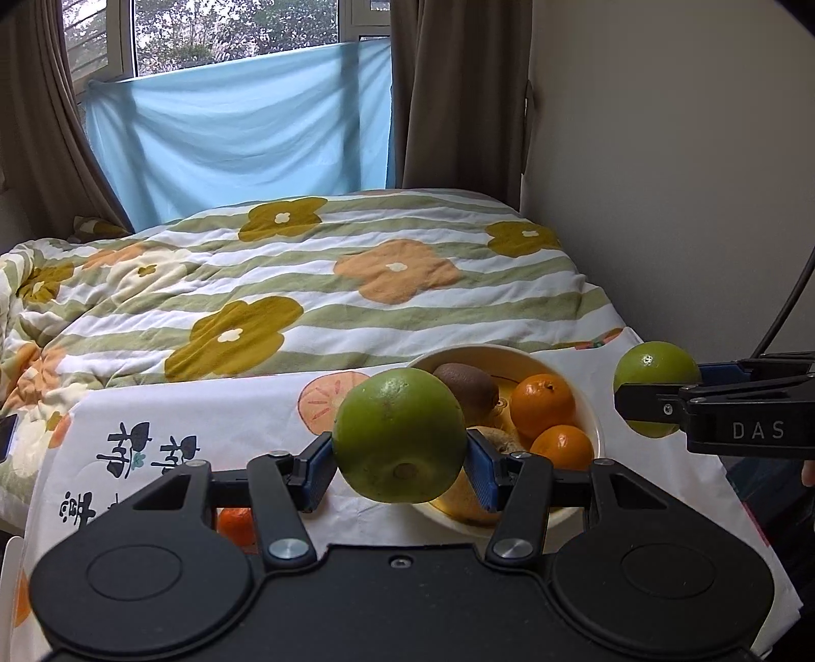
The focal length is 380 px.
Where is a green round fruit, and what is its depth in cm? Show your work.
Pixel: (400, 433)
Edges: (332, 435), (466, 435)
Size in pixels = 466 - 332 = 134 px
True size ~ 4.6 cm
Distance = focal length * true size / size in pixels = 380 * 4.6 / 134 = 13.0 cm
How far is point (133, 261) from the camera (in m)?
0.90
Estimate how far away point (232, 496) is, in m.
0.09
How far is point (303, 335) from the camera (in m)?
0.69
